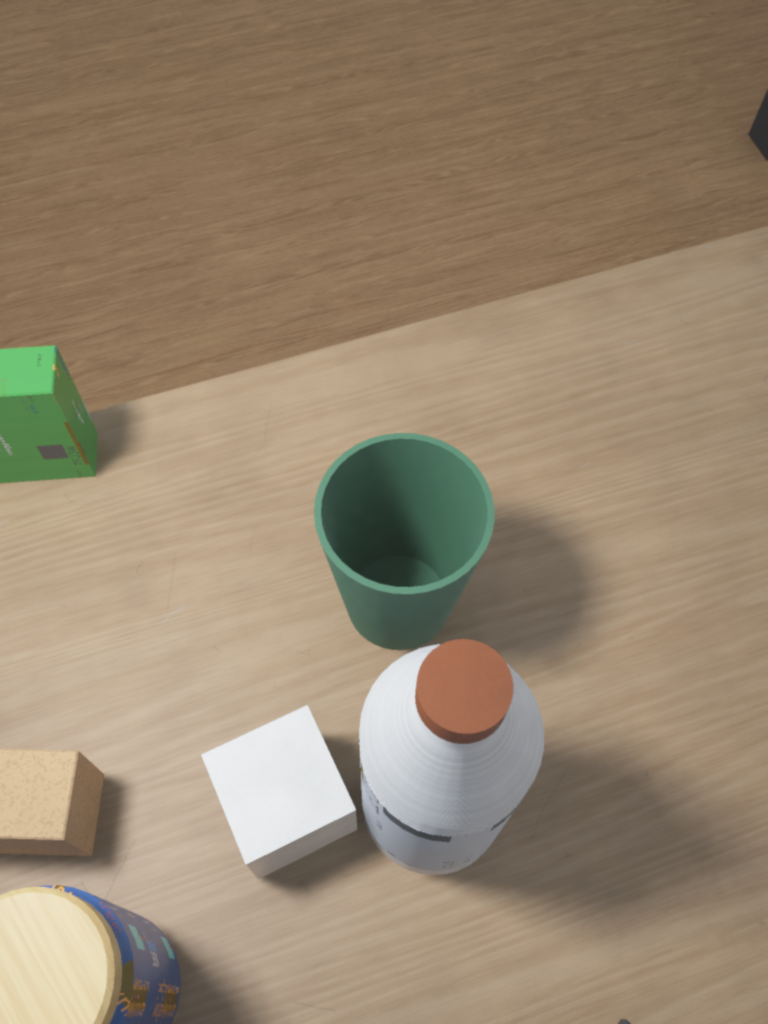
> how much farther is pixel (x=547, y=106) compared to the bottle at pixel (x=446, y=754)
[centimetres] Reply in plain English.
By about 154.3 centimeters.
> how much farther is the cube at pixel (x=281, y=792) compared to pixel (x=393, y=784)
[centimetres] Reply in plain English.
By about 8.2 centimeters.
> how much farther is pixel (x=395, y=314) compared to the cup at pixel (x=402, y=534)
[centimetres] Reply in plain English.
By about 113.5 centimeters.
> how much farther is pixel (x=18, y=446) compared to pixel (x=446, y=829)
[centimetres] Reply in plain English.
By about 16.7 centimeters.
> how much farther is pixel (x=644, y=667) compared to pixel (x=57, y=1010)
[centimetres] Reply in plain English.
By about 18.0 centimeters.
